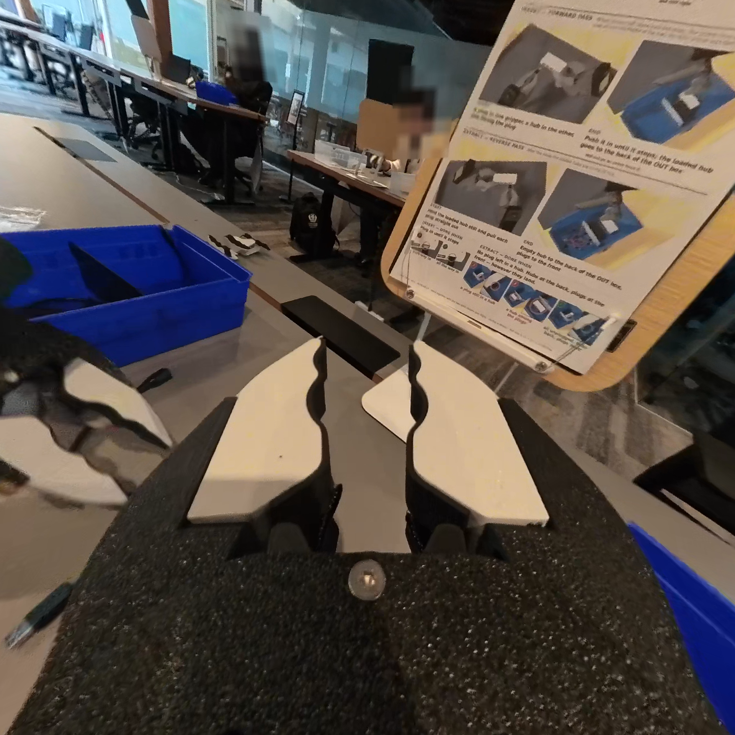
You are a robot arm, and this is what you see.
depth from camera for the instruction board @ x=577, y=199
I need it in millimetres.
Roughly 340 mm
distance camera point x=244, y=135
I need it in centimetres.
Roughly 301.9 cm
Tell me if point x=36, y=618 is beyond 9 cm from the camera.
Yep
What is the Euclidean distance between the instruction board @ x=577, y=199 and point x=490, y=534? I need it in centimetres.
Roughly 41.1 cm
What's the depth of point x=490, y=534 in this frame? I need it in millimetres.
Roughly 60 mm
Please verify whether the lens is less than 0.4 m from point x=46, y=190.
Nope
